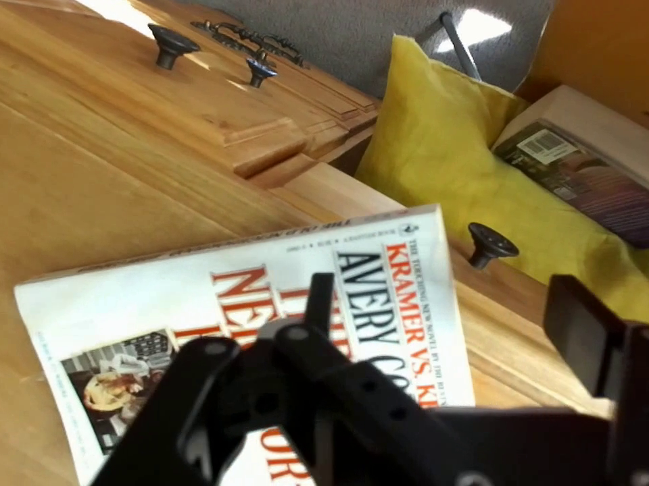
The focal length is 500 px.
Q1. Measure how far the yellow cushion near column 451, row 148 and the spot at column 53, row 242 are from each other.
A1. Roughly 31.1cm.

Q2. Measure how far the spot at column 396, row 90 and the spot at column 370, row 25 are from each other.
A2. Roughly 49.8cm.

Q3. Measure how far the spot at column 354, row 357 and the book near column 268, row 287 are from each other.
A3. Roughly 4.1cm.

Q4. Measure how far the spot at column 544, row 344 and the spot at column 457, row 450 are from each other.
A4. Roughly 14.9cm.

